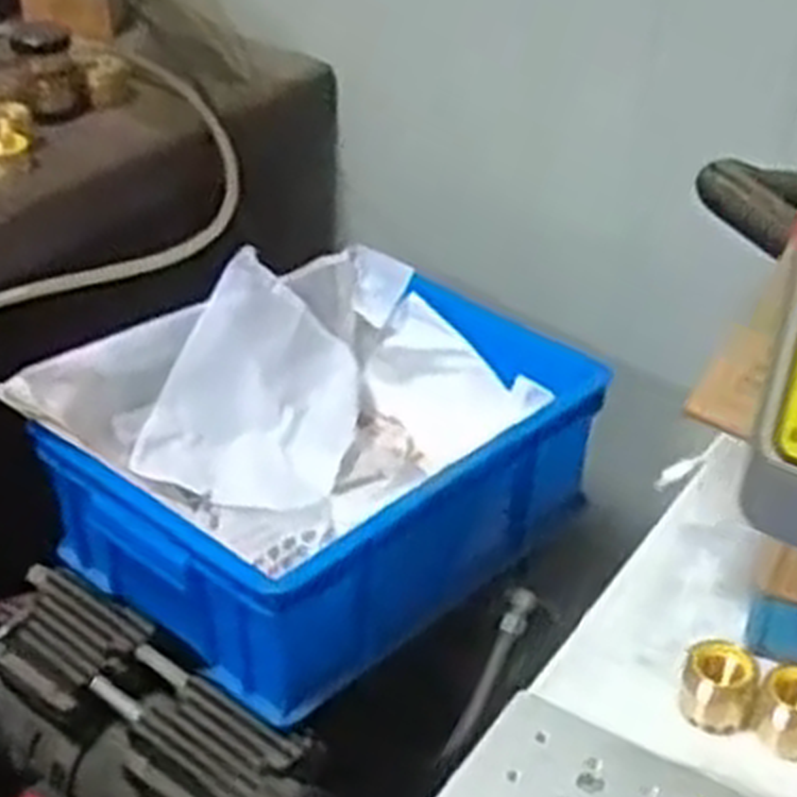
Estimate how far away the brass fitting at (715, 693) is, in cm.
55.6
